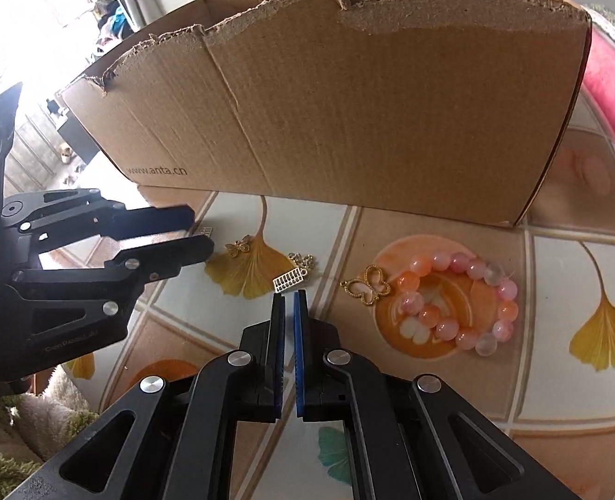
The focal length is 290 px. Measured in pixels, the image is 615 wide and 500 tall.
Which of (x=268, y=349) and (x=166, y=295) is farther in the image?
(x=166, y=295)

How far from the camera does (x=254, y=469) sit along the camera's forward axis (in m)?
0.10

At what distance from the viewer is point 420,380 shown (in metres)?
0.07

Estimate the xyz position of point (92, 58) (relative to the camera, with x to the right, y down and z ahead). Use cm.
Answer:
(-126.1, -111.1, 103.1)

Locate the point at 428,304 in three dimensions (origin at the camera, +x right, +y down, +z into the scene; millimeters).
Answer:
(57, 26, 125)

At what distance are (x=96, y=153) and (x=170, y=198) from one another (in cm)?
141.2

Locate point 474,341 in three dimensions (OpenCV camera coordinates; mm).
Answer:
(76, 43, 110)

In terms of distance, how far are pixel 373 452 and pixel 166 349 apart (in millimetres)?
133

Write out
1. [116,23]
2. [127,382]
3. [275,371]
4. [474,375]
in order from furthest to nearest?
[116,23] → [127,382] → [474,375] → [275,371]

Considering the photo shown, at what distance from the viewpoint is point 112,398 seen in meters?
0.13

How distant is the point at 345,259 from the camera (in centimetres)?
14.6

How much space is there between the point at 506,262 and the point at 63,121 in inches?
63.34

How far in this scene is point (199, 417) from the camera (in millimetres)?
56

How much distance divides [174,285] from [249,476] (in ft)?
0.39

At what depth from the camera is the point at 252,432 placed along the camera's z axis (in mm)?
111

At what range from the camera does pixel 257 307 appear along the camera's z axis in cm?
14.3

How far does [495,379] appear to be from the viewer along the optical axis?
100 millimetres

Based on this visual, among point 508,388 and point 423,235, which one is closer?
point 508,388

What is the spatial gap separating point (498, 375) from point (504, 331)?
0.02 metres

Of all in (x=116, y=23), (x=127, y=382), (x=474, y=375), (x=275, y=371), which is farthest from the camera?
(x=116, y=23)

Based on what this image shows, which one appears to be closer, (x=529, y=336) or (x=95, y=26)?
(x=529, y=336)

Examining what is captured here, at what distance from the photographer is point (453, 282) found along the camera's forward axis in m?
0.13

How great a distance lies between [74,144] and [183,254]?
1.47m
